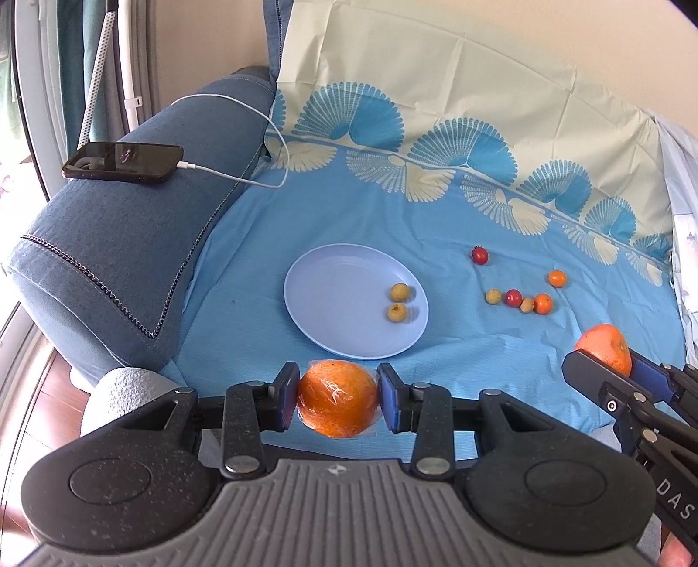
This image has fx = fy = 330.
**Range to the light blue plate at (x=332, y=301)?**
17.1in.

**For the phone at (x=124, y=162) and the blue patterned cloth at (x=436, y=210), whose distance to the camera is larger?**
The blue patterned cloth.

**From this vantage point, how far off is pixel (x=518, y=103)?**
23.7in.

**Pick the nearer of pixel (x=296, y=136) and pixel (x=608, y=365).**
Pixel (x=608, y=365).

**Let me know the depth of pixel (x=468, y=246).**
22.9in.

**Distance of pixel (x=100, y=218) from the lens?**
10.3in.

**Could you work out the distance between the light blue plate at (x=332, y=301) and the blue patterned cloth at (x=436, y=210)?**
13.7in.

